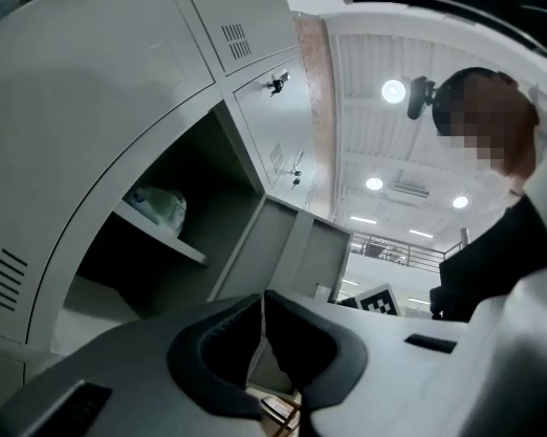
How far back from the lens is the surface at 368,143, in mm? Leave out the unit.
3756
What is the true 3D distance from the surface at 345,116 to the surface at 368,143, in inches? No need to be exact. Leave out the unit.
38
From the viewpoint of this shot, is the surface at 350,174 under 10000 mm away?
Yes
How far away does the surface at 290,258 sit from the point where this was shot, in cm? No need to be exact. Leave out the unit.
36
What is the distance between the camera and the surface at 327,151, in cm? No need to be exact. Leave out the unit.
313
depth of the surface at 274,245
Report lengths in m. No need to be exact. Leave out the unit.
0.38
